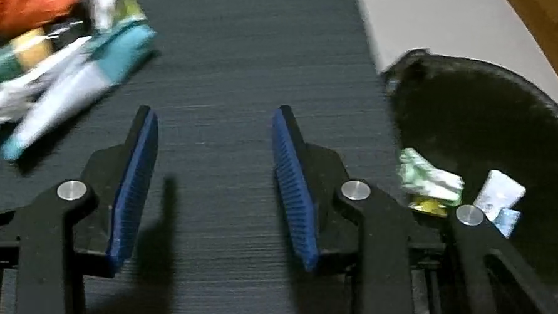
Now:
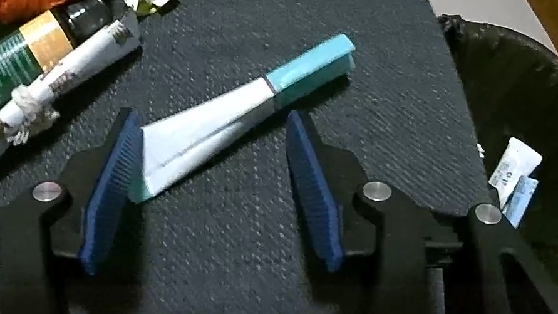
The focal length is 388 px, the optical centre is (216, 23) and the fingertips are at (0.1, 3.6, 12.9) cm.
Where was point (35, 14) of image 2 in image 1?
[26, 29]
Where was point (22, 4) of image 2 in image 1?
[16, 21]
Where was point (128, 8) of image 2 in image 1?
[101, 30]
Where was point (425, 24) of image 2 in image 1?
[360, 53]
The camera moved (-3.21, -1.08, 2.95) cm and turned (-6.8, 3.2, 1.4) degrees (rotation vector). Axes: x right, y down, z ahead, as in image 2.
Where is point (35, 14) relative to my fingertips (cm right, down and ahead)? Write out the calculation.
Match in image 1: (26, 29)
Lens distortion: too large to triangulate
Depth ≈ 13.9 cm
Right of the camera ≈ -7.1 cm
Down from the camera ≈ -0.4 cm
Offset = (right, down, depth) − fingertips = (-7.1, -0.4, 13.9) − (0.1, 3.6, 12.9) = (-7.2, -4.0, 1.0) cm
Between the fingers? no
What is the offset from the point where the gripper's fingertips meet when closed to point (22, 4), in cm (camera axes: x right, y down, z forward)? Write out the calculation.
Match in image 1: (16, 21)
Lens distortion: too large to triangulate
Depth ≈ 13.7 cm
Right of the camera ≈ -7.6 cm
Down from the camera ≈ -0.8 cm
Offset = (right, down, depth) − fingertips = (-7.6, -0.8, 13.7) − (0.1, 3.6, 12.9) = (-7.7, -4.4, 0.8) cm
Between the fingers? no
